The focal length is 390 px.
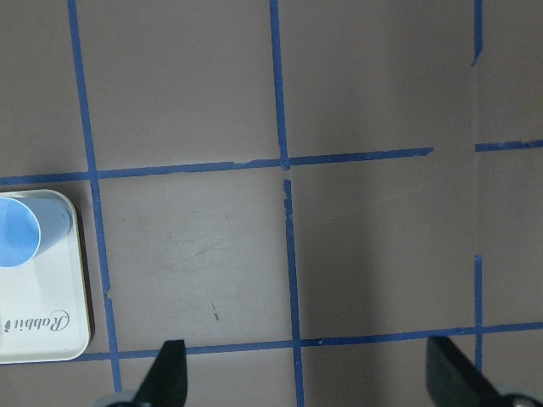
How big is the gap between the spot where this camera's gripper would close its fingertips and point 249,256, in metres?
0.35

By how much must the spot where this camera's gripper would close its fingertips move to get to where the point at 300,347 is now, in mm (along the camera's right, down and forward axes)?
(23, 131, 361)

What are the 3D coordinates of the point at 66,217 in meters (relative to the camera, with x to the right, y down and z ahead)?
(-0.253, 0.015, 0.480)

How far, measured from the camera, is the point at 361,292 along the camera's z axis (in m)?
0.51

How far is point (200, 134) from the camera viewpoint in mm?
486

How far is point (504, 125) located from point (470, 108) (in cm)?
4.9

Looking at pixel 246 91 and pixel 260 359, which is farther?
pixel 260 359

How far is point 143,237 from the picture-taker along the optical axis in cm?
50.2

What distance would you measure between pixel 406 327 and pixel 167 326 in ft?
1.03

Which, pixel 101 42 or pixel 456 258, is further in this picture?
pixel 456 258

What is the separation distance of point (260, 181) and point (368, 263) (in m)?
0.18

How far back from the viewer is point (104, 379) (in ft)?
1.72

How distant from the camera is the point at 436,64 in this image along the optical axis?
1.570ft

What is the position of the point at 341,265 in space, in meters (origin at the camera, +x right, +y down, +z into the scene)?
(0.087, 0.079, 0.509)

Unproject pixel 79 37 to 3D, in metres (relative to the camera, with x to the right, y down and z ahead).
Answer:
(-0.233, -0.201, 0.471)

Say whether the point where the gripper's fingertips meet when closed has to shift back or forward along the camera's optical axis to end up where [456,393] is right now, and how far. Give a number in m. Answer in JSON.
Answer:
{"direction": "back", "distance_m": 0.039}

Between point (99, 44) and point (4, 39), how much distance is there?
11.5cm

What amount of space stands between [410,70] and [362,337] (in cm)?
34.6

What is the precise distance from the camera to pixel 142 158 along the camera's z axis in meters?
0.49

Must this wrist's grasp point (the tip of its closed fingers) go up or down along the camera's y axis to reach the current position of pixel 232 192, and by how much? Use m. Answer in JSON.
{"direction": "up", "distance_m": 0.074}

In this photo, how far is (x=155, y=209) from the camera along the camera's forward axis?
0.50 m

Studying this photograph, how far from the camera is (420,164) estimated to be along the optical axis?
493 mm

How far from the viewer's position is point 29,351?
0.52m

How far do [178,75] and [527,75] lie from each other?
0.43 meters

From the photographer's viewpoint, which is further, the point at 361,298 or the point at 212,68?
the point at 361,298
